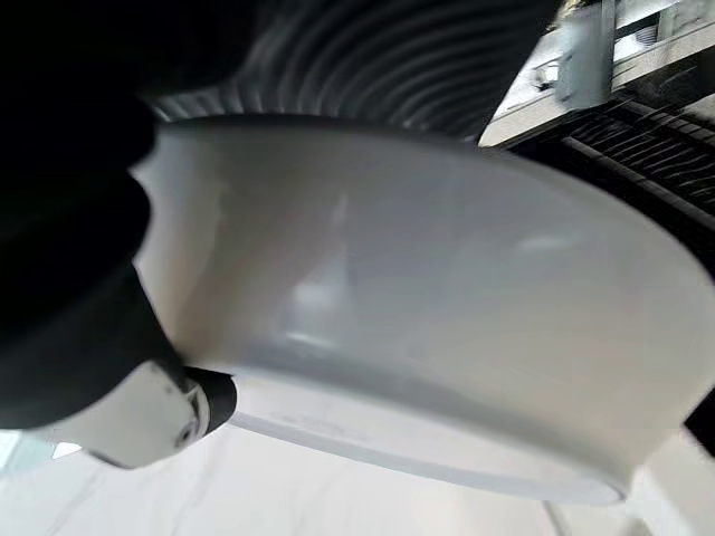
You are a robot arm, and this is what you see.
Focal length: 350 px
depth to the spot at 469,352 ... 0.070 m
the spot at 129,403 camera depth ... 0.067 m
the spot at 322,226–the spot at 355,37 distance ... 0.034 m
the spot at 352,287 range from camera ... 0.069 m
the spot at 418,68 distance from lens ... 0.069 m
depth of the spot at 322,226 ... 0.068 m
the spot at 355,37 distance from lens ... 0.064 m
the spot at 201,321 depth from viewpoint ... 0.077 m
